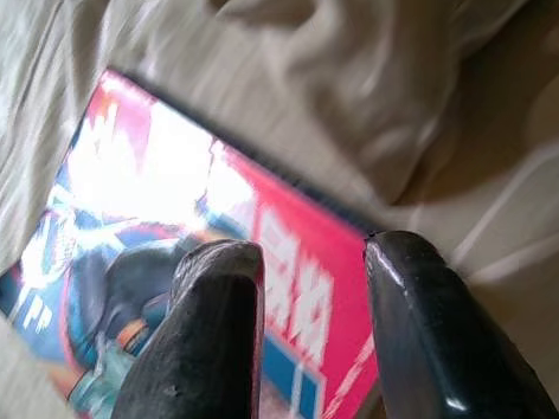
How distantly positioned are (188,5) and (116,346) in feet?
0.567

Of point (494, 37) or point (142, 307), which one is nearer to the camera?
point (494, 37)

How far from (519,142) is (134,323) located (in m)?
0.185

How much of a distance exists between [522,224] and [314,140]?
80 millimetres

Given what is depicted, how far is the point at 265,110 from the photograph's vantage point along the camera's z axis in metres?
0.199

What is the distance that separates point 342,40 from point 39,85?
0.275m

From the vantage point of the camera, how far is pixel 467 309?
0.066 metres

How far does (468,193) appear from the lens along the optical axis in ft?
0.485

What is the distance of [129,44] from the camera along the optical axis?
0.271 meters

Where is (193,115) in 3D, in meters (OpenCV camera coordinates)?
(-0.040, -0.044, 0.227)

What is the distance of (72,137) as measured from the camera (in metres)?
0.281

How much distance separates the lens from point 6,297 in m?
0.293

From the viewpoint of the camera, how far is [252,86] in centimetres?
20.7

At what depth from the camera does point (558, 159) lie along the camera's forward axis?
137 millimetres

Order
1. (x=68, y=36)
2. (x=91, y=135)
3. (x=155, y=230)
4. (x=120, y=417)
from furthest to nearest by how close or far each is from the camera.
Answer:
(x=68, y=36) → (x=91, y=135) → (x=155, y=230) → (x=120, y=417)

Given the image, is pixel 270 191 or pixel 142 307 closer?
pixel 270 191

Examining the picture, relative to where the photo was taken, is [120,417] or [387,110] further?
[387,110]

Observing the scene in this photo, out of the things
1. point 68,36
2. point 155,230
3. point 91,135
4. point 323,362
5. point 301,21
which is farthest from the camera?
point 68,36

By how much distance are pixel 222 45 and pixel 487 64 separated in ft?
0.409

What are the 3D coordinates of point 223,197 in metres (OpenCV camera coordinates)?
(-0.024, -0.005, 0.202)

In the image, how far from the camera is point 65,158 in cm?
28.3

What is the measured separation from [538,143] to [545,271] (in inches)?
1.56

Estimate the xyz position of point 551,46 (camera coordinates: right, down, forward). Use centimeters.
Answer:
(8.0, -4.8, 13.5)
